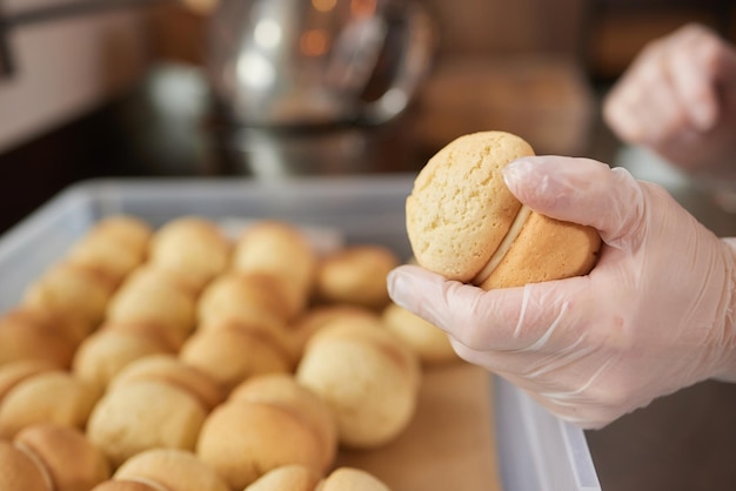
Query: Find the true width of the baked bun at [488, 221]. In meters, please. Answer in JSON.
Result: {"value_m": 0.051}
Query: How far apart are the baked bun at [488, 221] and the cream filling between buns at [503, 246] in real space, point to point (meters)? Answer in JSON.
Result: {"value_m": 0.011}
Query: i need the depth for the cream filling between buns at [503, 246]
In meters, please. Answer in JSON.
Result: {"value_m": 0.341}
